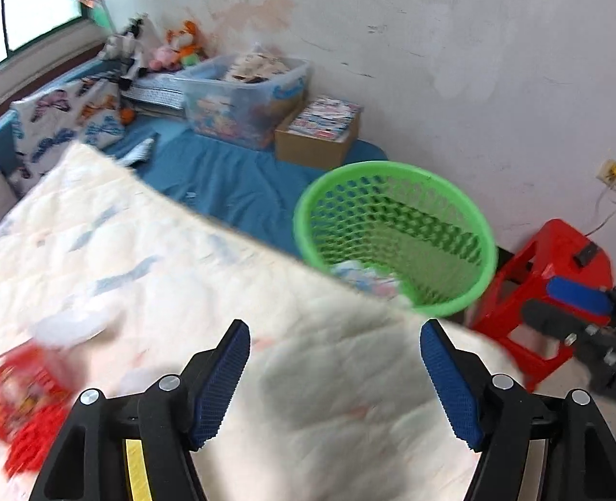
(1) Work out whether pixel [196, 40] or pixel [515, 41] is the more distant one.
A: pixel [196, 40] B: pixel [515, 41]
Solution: A: pixel [196, 40]
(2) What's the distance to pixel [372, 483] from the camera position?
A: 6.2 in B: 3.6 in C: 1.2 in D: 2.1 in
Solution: A: 6.2 in
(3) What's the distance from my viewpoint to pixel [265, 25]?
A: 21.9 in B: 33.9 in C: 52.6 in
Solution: B: 33.9 in
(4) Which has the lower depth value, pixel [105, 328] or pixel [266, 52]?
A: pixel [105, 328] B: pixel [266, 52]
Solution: A: pixel [105, 328]
